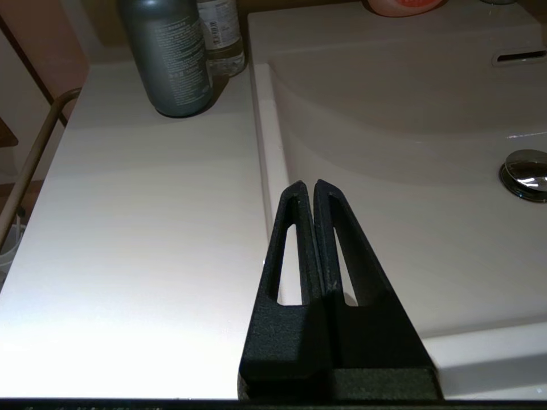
Tell me which of the surface at (x=245, y=35) and the surface at (x=473, y=228) sits nearer to the lens.
The surface at (x=473, y=228)
Which has more distance from the camera: the surface at (x=100, y=345) or the surface at (x=486, y=161)?
The surface at (x=486, y=161)
For the log: distance between the surface at (x=245, y=35) and the surface at (x=228, y=258)?
About 32.0 cm
Does the surface at (x=228, y=258) sit beyond the 71 cm mark from the camera?
No
